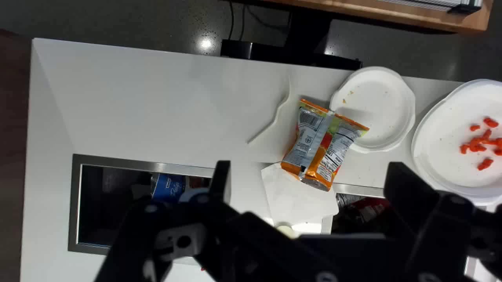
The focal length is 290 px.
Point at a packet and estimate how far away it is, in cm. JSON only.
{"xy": [328, 132], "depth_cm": 46.8}
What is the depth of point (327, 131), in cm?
47.0
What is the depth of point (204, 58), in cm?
51.3
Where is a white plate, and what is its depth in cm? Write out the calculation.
Location: (373, 98)
Opposite edges: (356, 71), (395, 146)
Size in the image = √((395 - 356)² + (146 - 71)²) = 85 px
Actual size ≈ 14.7 cm
Distance = focal length × actual size / size in the image = 290 × 14.7 / 85 = 50.2 cm
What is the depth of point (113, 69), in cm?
52.1
